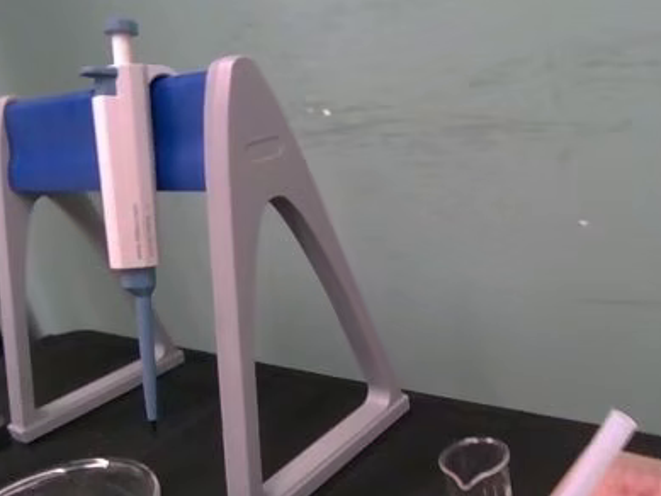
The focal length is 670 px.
distance from camera to the spot at <5, 133>?
A. 107 centimetres
B. 57 centimetres

B.

Say the depth of the spot at <641, 9>.
A. 57 centimetres
B. 273 centimetres
C. 125 centimetres

A.

I'd like the distance from the camera to the spot at <233, 150>.
A. 8 centimetres
B. 81 centimetres
C. 38 centimetres
D. 18 centimetres

C.

Answer this for the image: the spot at <284, 484> closer to the camera than the spot at <39, 92>?
A. No
B. Yes

B.

